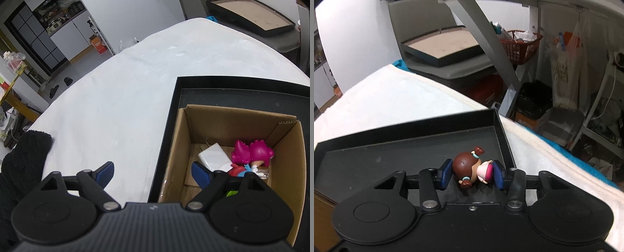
the red basket at (523, 46) or the shallow black tray at (410, 129) in front: The shallow black tray
closer to camera (point (406, 16) vs point (447, 230)): Point (447, 230)
point (357, 129) distance to camera: 25cm
farther from lens, point (442, 92) or point (519, 98): Point (519, 98)
lens-to-point (415, 122) distance: 19cm
3D dist the red basket at (523, 46) to the shallow black tray at (410, 129): 36cm
measured depth of point (527, 163): 16cm
